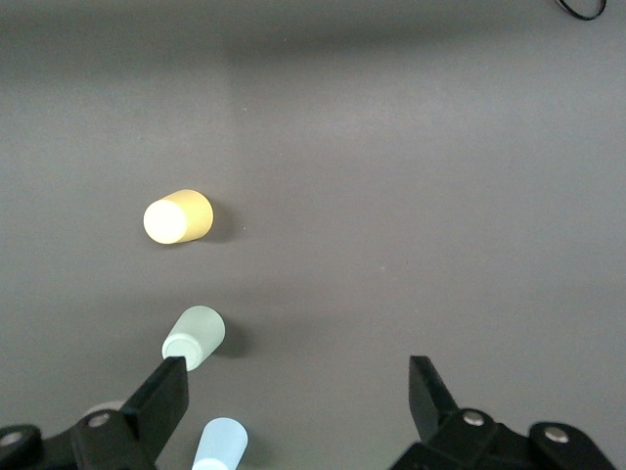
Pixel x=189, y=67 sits 20.9 inches from the camera.
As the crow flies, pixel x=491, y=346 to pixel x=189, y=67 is 24.4 inches.
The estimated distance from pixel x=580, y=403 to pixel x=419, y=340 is 11.4 inches.
